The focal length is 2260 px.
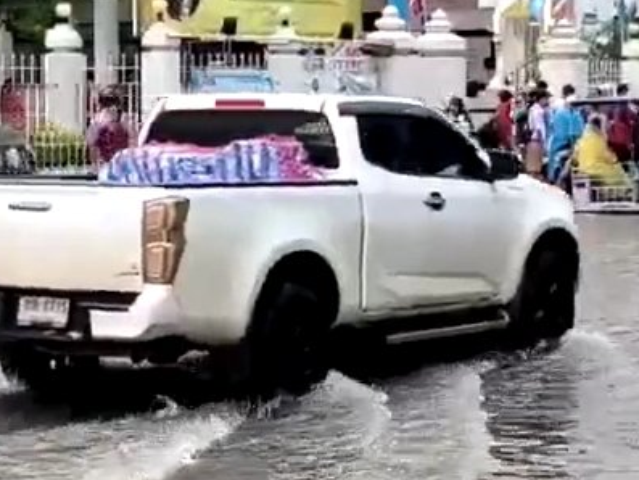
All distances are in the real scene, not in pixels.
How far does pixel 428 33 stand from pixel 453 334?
769 inches

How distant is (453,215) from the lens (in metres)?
14.7

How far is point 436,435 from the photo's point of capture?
11.9m

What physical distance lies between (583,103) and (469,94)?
541 centimetres

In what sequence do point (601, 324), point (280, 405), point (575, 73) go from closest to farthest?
point (280, 405)
point (601, 324)
point (575, 73)

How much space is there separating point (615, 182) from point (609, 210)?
0.40 m

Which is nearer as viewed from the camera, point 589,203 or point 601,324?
point 601,324

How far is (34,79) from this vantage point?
29.1m

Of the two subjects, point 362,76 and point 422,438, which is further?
point 362,76

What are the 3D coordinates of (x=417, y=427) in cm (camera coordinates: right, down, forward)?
(52, 100, 1215)

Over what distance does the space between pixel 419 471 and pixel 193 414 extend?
2126 mm

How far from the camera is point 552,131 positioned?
3293 cm

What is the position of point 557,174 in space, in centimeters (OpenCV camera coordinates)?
(342, -94, 3279)

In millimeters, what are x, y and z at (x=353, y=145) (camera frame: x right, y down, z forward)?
(210, -587, 14092)

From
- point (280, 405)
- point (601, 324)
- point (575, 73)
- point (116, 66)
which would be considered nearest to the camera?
point (280, 405)

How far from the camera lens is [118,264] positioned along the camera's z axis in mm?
12221

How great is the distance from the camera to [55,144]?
93.2 ft

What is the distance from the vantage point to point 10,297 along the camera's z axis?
41.3 feet

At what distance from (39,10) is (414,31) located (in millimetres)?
8548

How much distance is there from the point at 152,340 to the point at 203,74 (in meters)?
18.4

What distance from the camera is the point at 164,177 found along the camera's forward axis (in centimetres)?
1289

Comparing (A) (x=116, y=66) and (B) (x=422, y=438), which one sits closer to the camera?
(B) (x=422, y=438)

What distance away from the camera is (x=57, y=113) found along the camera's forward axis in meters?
29.2
